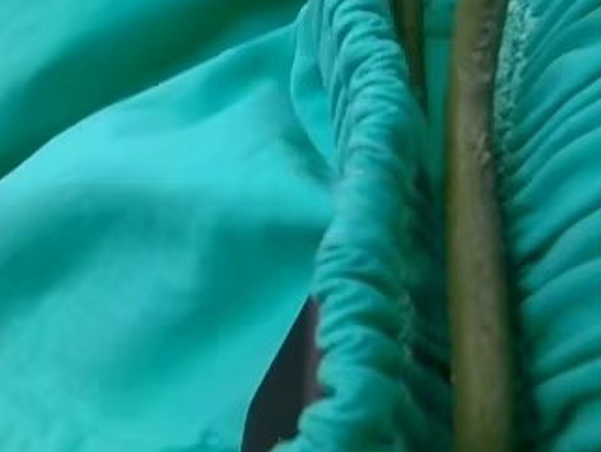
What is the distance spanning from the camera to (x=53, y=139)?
5.58 inches

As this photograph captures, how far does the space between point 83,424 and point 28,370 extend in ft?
0.052

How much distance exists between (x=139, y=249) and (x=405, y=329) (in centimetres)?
5.7

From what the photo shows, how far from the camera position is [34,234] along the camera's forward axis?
128 millimetres

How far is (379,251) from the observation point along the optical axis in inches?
2.94

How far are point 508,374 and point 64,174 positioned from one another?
0.085 metres

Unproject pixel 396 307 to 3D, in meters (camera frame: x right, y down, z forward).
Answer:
(0.010, 0.008, 0.075)

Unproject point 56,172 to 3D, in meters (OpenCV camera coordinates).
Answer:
(-0.042, -0.009, 0.129)

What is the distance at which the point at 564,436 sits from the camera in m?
0.070

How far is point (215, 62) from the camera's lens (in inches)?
5.37

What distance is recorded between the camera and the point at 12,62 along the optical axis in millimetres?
147

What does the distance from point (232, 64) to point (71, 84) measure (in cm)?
3.5

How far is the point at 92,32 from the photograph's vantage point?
0.477 feet

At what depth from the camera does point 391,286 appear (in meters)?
0.075

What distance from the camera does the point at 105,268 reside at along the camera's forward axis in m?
0.121

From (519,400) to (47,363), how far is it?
3.14 inches

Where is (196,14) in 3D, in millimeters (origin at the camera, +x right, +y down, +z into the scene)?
(-21, -43, 146)
